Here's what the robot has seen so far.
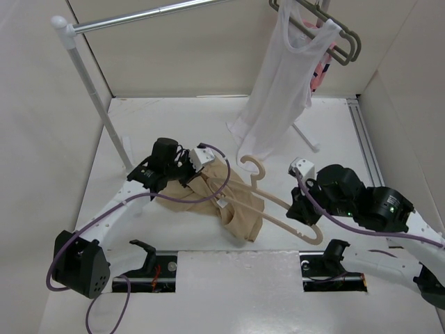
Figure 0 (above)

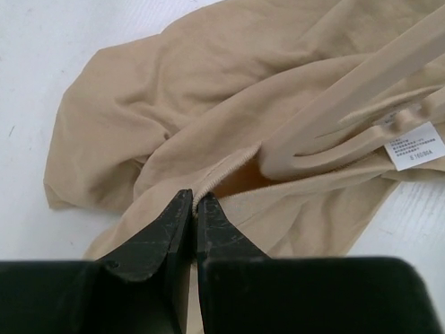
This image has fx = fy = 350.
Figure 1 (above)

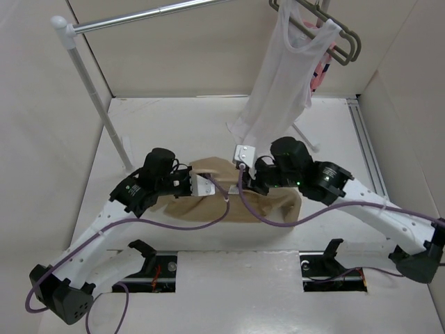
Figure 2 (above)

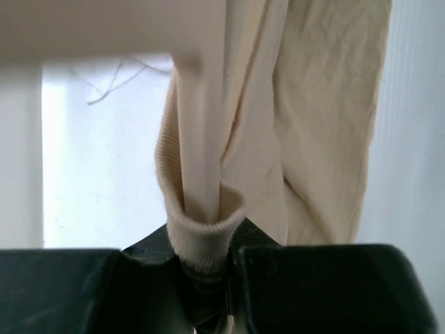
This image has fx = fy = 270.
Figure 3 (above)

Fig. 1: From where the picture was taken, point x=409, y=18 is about 0.23m away.
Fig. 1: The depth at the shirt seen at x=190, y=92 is 0.24m.
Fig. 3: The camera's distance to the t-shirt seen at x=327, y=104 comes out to 0.28m.
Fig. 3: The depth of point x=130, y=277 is 0.04m.
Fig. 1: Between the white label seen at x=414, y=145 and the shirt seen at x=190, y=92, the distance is 0.14m.
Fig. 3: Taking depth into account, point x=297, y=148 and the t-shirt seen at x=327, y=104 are 0.05m apart.
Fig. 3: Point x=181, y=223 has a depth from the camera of 0.07m.
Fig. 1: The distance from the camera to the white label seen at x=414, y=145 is 0.20m.
